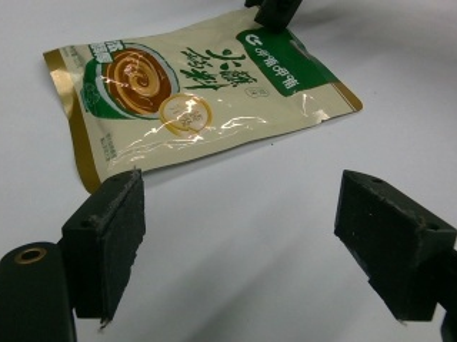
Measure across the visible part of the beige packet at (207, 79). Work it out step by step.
True size: about 16.9 cm
Edge pixels: (69, 121), (305, 51)
Size in the image = sqrt((305 - 69)^2 + (121 - 51)^2) = 246 px
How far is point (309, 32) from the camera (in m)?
0.263
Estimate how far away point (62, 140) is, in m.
0.171
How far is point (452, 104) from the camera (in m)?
0.221
